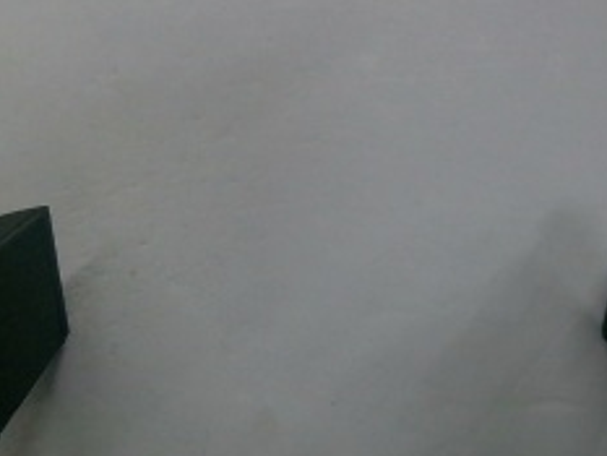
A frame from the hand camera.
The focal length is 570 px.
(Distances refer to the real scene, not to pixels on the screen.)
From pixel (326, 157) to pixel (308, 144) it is 0.2 in.
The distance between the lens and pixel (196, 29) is 5.0 in.
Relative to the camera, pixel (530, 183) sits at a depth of 4.4 in.
